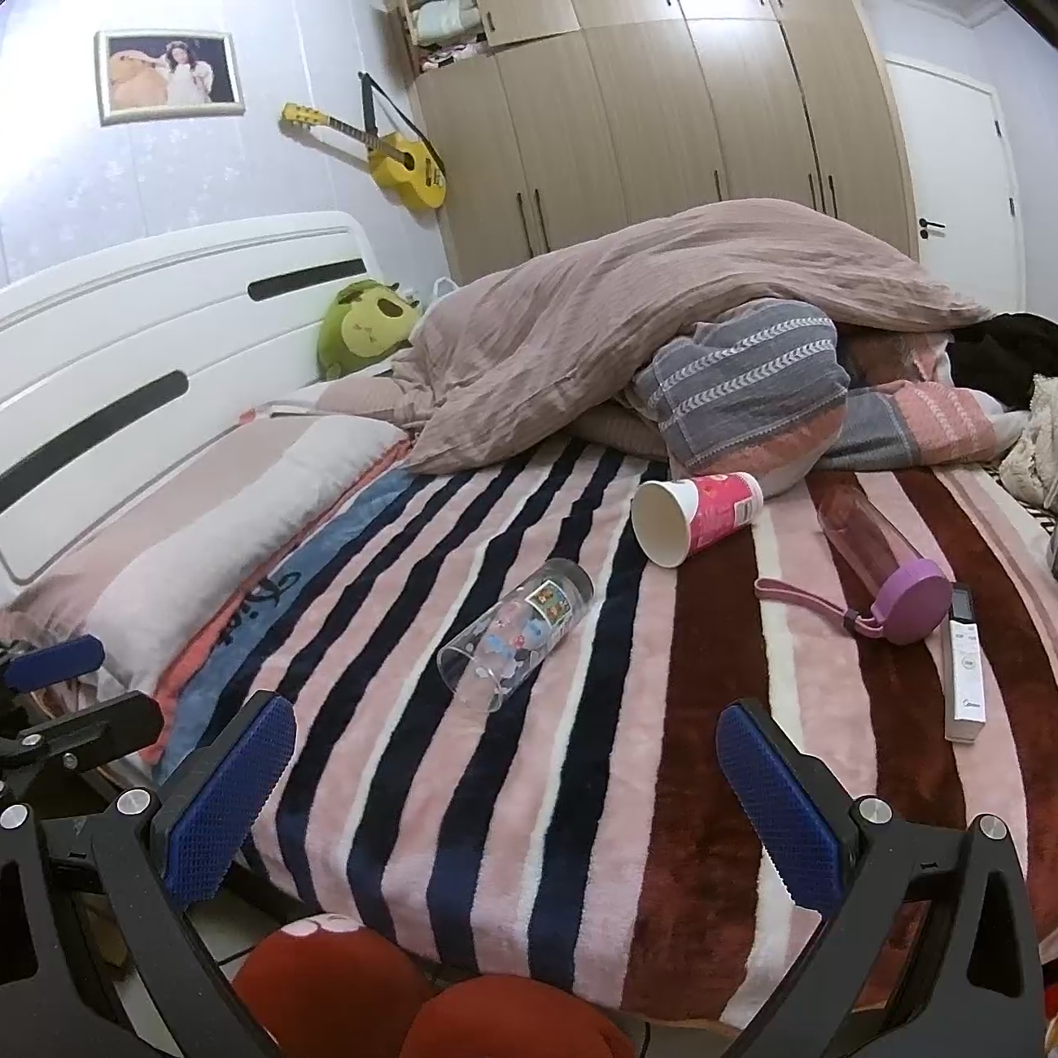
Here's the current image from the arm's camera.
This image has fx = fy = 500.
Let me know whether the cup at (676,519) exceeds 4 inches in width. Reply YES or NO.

NO

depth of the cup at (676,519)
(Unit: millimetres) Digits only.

419

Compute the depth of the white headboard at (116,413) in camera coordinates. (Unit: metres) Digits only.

0.709

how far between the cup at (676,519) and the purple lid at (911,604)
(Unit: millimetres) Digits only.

218

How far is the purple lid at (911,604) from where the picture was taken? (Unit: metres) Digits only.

0.281

